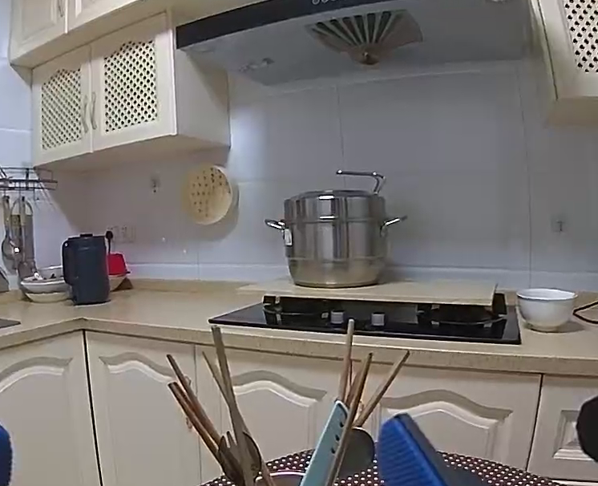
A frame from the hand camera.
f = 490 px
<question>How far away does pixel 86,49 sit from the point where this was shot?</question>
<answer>158 centimeters.</answer>
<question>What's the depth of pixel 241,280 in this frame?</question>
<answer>171 centimeters.</answer>
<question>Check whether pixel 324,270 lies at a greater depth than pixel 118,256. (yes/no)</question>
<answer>No.</answer>
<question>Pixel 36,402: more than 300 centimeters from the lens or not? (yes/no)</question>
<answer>No.</answer>
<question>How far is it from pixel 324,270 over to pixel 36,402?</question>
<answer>83 centimeters.</answer>
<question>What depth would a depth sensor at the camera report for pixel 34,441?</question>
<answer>109 centimeters.</answer>
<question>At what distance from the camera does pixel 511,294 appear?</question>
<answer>128 centimeters.</answer>
